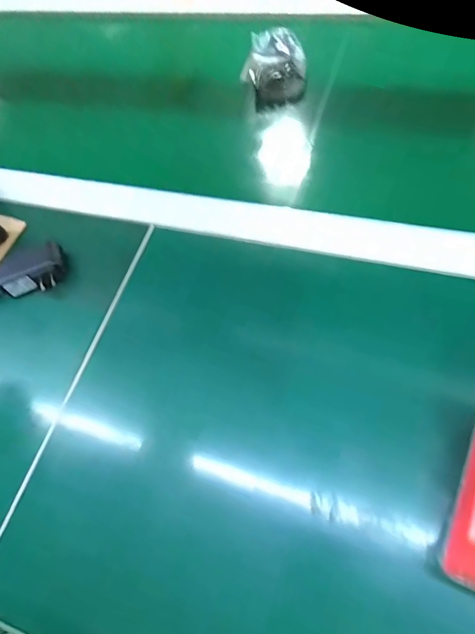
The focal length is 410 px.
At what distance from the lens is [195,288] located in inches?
18.79

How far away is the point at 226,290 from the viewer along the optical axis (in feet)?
1.58

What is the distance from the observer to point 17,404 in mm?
584

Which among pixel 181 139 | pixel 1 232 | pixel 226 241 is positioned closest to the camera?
pixel 226 241

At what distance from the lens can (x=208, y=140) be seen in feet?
3.83

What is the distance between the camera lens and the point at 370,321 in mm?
466

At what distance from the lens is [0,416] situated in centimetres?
57.0

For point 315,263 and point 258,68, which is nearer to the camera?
point 315,263

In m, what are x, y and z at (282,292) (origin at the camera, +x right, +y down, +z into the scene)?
(0.053, -0.028, 0.484)

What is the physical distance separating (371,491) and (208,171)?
3.296 feet

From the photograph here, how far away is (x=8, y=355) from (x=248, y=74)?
50.1 centimetres

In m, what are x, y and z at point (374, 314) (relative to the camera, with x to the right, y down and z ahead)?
(0.155, -0.003, 0.465)

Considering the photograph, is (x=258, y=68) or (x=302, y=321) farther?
(x=258, y=68)

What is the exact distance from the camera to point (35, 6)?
868mm

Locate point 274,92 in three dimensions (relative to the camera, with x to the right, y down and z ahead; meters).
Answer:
(0.051, -0.311, 0.569)

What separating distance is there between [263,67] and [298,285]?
1.049 ft

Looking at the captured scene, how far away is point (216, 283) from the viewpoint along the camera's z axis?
47.9cm

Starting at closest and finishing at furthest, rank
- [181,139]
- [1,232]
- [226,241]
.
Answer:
[226,241] < [1,232] < [181,139]

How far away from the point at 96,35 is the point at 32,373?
2.692 ft

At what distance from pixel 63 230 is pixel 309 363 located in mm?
336

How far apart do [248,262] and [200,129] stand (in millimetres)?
829

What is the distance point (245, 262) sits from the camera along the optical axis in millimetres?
477

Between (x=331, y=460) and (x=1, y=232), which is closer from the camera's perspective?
(x=331, y=460)
